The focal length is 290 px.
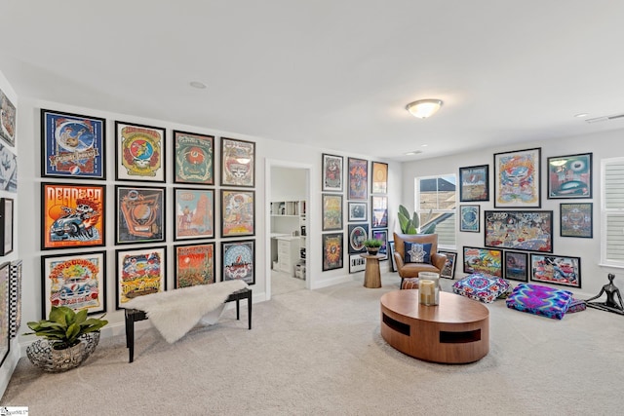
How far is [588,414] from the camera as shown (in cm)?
190

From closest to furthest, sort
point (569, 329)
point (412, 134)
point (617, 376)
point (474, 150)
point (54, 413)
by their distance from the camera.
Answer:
point (54, 413) < point (617, 376) < point (569, 329) < point (412, 134) < point (474, 150)

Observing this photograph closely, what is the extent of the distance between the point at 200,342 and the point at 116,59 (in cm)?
260

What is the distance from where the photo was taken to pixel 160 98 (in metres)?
2.82

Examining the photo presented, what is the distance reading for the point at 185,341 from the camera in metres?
3.00

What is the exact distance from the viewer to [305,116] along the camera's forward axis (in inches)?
133

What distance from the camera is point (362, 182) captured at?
227 inches

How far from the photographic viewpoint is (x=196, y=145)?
376 centimetres

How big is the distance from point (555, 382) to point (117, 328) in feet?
13.4

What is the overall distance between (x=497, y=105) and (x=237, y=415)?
11.7ft

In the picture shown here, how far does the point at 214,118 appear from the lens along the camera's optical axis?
11.3ft

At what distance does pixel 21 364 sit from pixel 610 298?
21.4 ft

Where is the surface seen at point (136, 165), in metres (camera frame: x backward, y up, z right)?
(-3.33, 0.49, -1.99)

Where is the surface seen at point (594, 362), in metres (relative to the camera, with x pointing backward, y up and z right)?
(-2.53, -1.34, 2.43)

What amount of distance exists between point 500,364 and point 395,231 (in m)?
4.03

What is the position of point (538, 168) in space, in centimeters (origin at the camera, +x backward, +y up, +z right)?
(-460, 63, 355)

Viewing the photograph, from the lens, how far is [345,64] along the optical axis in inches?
85.0

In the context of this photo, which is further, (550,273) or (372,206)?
(372,206)

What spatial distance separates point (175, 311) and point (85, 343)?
2.38ft

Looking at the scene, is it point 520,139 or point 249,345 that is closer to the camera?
point 249,345

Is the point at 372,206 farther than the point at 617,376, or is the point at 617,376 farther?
the point at 372,206

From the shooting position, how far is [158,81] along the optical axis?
244 centimetres

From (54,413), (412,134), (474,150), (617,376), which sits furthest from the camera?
(474,150)
